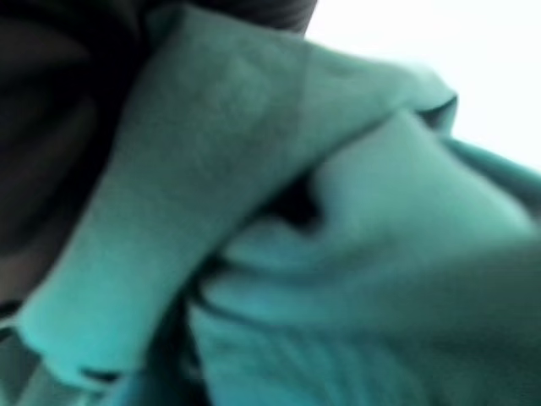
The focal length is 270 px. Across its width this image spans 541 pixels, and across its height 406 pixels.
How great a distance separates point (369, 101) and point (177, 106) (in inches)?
1.30

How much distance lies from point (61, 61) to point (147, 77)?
14 mm

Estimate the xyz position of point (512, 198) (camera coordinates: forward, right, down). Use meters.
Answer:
(0.053, 0.051, -0.003)

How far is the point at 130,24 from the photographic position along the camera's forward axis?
0.148 ft

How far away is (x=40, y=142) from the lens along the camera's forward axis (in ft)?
0.153

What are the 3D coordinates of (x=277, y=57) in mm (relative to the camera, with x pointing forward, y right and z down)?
(46, 3, -27)

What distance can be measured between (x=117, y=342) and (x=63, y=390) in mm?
83

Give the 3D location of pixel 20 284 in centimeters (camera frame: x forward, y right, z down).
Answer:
(6.2, -5.5, 1.6)

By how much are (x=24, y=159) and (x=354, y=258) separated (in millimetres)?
58

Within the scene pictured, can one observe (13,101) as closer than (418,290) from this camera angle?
No

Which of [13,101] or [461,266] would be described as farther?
[13,101]

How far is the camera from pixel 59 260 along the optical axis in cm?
5.2

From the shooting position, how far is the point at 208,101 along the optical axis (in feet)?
0.146

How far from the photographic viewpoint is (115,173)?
48 millimetres

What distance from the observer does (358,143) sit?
4.5 centimetres

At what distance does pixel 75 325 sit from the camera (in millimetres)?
50

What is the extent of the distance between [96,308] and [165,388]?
0.021 m

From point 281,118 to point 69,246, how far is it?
46mm

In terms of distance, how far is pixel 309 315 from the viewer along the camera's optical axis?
0.044m

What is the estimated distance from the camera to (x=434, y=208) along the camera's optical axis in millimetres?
41
